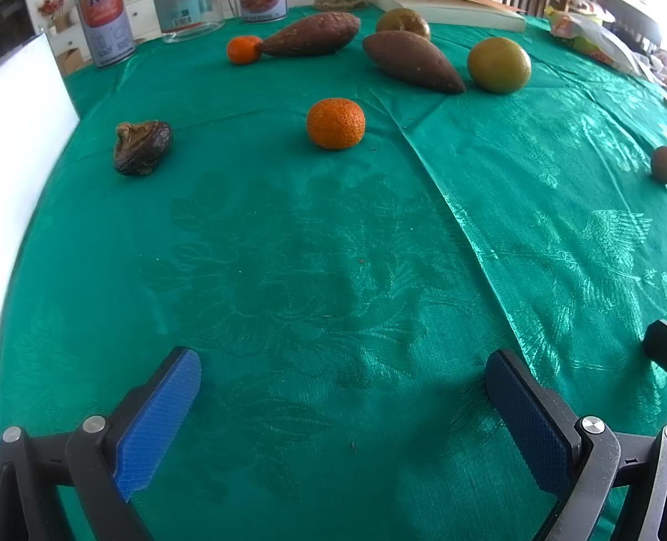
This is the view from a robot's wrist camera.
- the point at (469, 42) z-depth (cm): 30
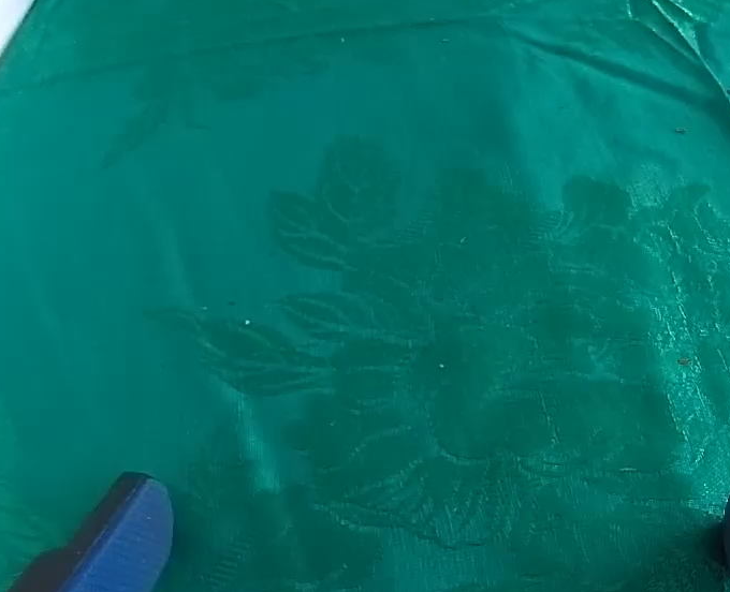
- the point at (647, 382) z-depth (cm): 12
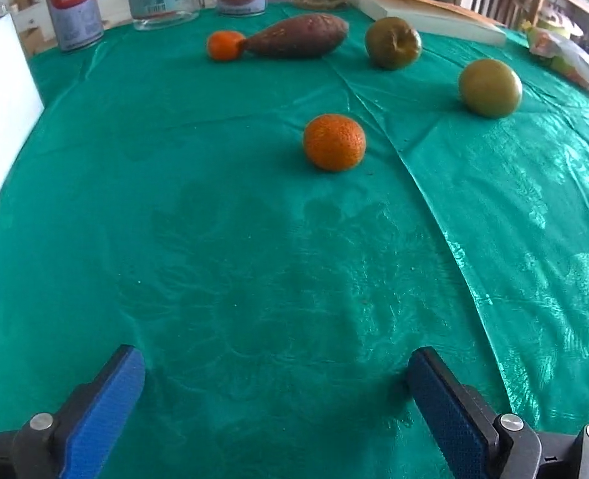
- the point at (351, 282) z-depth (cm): 14
